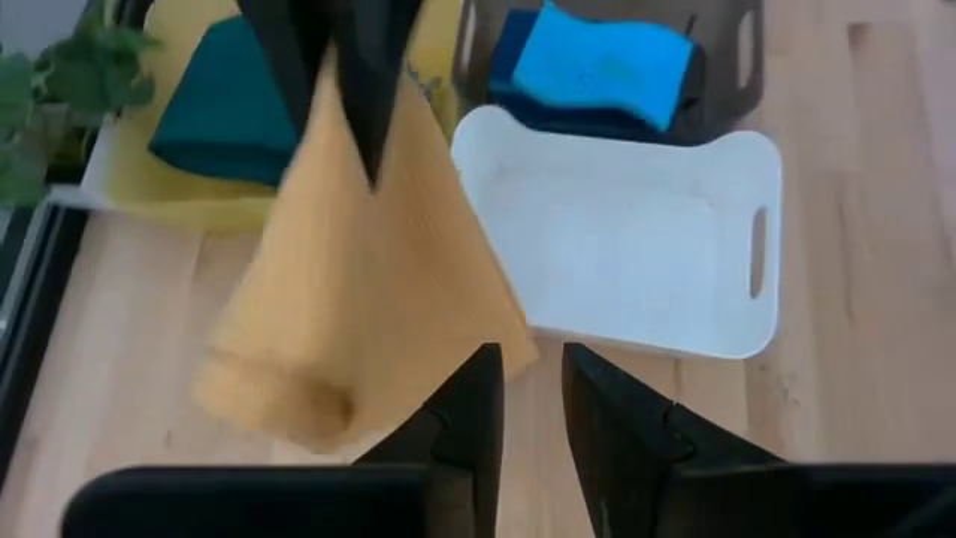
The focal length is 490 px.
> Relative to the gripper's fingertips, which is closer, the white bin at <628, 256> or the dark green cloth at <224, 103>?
The white bin.
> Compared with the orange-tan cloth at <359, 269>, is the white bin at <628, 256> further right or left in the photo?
Right.
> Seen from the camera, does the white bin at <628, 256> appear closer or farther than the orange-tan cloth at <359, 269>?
Farther.
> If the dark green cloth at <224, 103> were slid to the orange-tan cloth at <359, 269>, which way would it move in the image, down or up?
Down.
